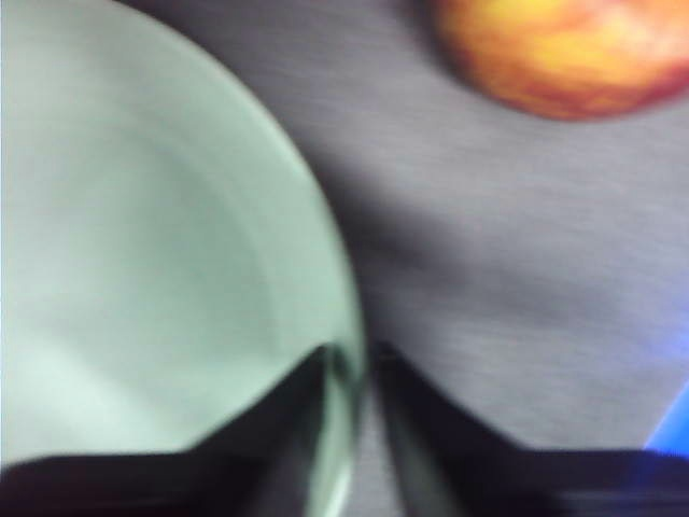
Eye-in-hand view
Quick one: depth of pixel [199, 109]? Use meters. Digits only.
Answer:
0.135
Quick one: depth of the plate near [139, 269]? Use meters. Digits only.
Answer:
0.151
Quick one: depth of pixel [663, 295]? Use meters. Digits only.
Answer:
0.146
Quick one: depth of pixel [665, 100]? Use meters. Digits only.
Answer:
0.112
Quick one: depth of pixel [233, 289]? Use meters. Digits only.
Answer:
0.149
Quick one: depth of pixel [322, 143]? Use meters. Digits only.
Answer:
0.147
